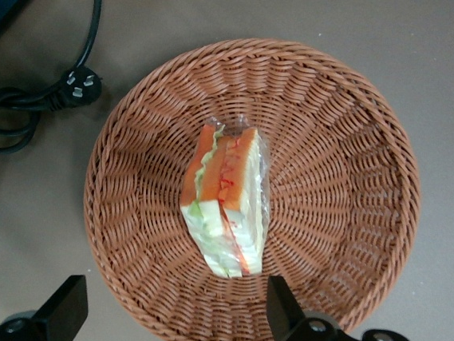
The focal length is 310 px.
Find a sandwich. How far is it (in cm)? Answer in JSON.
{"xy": [227, 202], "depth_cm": 19.2}
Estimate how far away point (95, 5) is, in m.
0.297
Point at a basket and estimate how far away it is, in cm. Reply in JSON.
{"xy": [328, 186], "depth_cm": 30.3}
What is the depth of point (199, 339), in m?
0.298
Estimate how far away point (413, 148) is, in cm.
31.3
